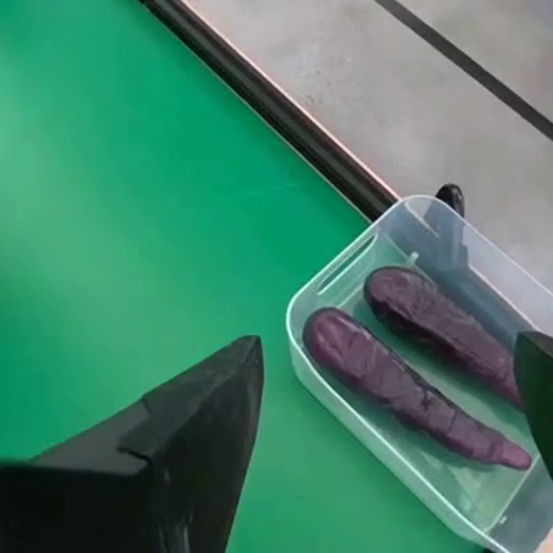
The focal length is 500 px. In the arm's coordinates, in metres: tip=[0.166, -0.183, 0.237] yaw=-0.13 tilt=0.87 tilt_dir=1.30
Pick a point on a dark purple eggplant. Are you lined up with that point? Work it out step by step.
Dark purple eggplant: pixel (346, 351)
Where the gripper would land if lowered straight down: (290, 484)
Error right in the picture ≈ 0.028 m
Error up in the picture ≈ 0.074 m
Picture right, in the arm's axes = (cos(yaw), sin(yaw)) = (cos(-0.13), sin(-0.13)) = (0.992, -0.130)
Picture up, in the arm's axes = (-sin(yaw), cos(yaw)) = (0.130, 0.992)
Move = error right · picture right + error up · picture up = 0.028 · (0.992, -0.130) + 0.074 · (0.130, 0.992) = (0.037, 0.070) m
New position = tip + move = (0.166, -0.183) + (0.037, 0.070) = (0.203, -0.113) m
Distance to move = √(0.037² + 0.070²) = 0.079 m
Lined up (within 0.02 m)? 0.079 ≥ 0.02, so no
